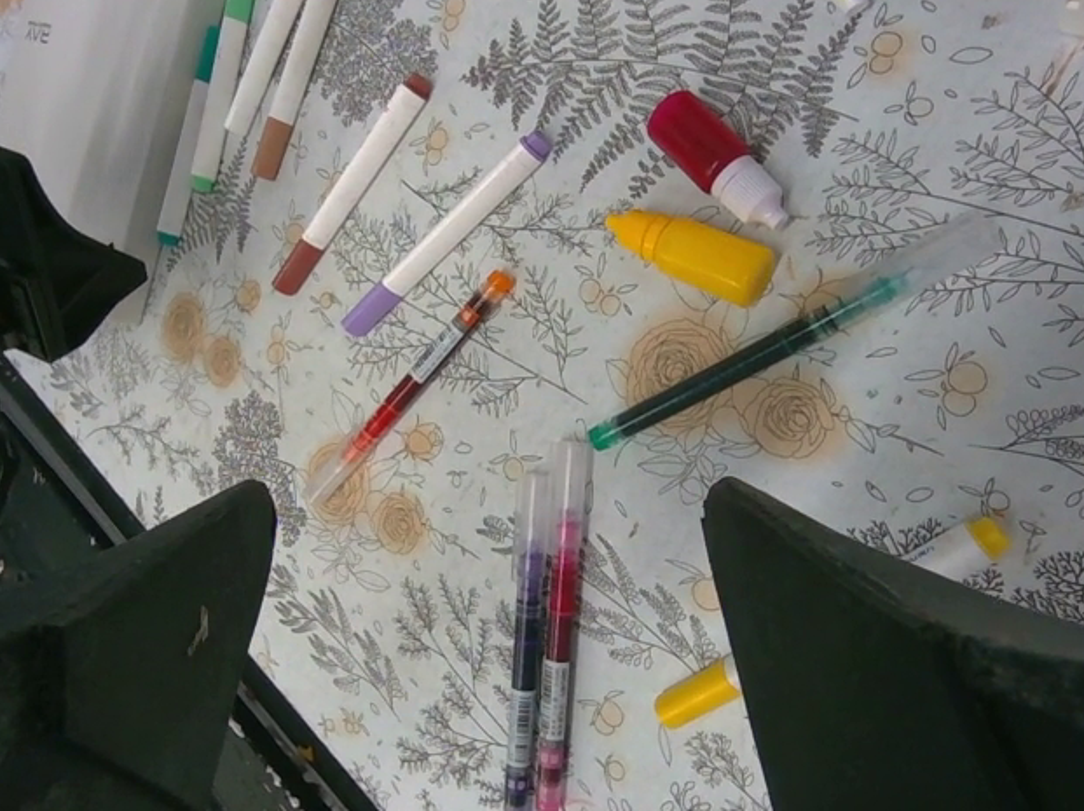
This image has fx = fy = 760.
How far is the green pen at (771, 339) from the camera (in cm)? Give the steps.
True span ≈ 14.2 cm
Edge pixels: (588, 433), (992, 227)
Span in the image = sqrt((992 - 588)^2 + (433 - 227)^2) = 453 px
Distance = focal length * true span / span in the image = 760 * 14.2 / 453 = 23.8 cm
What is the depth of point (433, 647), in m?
0.32
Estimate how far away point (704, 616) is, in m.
0.26
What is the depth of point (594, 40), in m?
0.29
